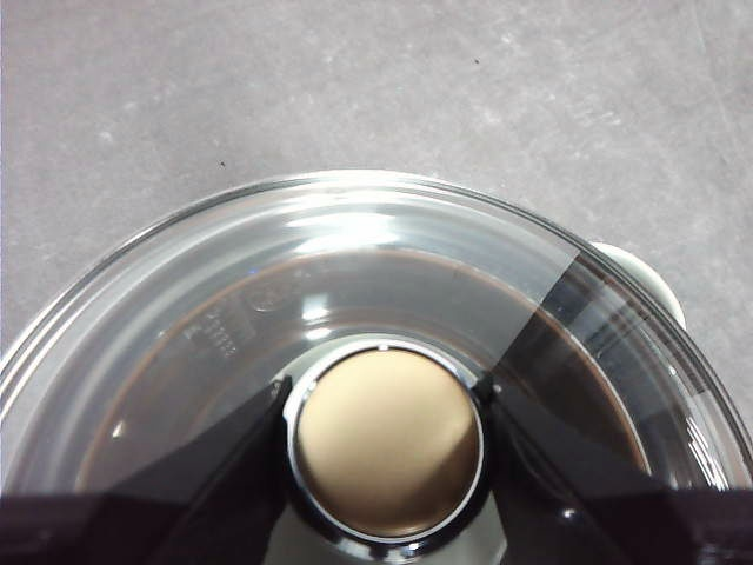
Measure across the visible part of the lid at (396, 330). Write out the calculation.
True size ≈ 19.1 cm
Edges: (24, 333), (680, 328)
Size in the image = √((680 − 24)² + (333 − 328)²) = 656 px
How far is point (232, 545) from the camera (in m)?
0.09
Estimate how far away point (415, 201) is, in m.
0.18
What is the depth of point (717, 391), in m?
0.16
